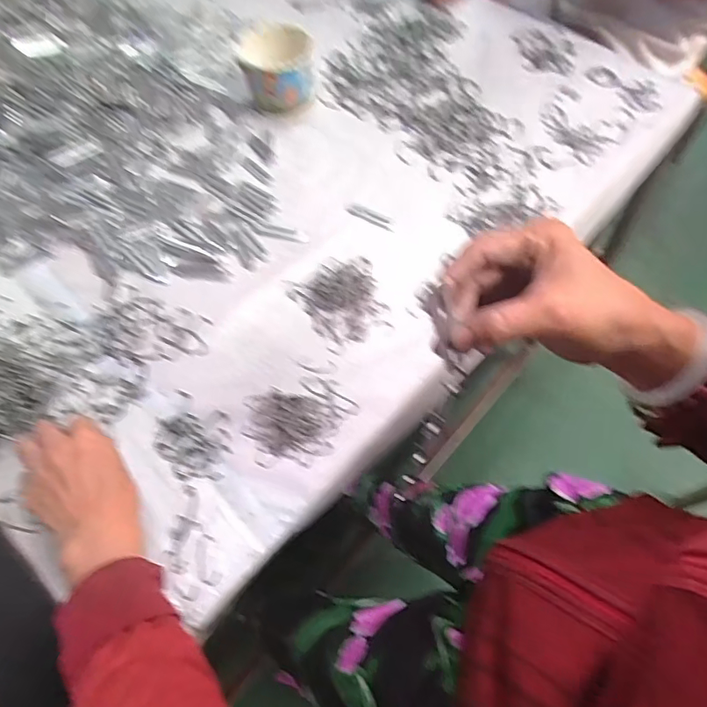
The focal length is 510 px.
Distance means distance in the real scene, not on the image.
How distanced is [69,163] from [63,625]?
0.526 meters

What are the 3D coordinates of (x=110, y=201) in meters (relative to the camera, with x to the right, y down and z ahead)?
(-0.287, -0.180, 0.606)

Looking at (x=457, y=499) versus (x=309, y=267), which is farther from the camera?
(x=457, y=499)

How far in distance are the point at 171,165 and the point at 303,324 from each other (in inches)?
11.63

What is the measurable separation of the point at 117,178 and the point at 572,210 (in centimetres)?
54.3

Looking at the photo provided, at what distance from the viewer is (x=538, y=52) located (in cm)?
73.1

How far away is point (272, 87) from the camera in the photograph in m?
0.638

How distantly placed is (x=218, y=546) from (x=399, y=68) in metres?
0.645

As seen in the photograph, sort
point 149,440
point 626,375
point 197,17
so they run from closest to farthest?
point 626,375 → point 149,440 → point 197,17

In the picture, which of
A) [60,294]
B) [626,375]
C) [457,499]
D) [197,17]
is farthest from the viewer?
[197,17]

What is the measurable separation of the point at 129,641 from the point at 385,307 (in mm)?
358

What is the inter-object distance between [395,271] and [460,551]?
0.342 meters

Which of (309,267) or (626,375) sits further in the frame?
(309,267)

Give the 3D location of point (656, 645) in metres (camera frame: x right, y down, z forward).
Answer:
(0.136, 0.131, 0.230)

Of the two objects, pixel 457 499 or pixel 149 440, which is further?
pixel 457 499

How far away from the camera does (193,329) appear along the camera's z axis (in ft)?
1.714

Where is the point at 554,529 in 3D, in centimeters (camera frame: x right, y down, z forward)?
(15.3, 13.4, 39.1)

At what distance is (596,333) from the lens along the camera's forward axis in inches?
10.51

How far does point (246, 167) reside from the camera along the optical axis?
63.4 centimetres

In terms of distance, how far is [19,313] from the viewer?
540mm

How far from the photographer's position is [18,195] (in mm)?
613

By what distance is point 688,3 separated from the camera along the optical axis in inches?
30.06

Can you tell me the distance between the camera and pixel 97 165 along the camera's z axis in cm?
62.3
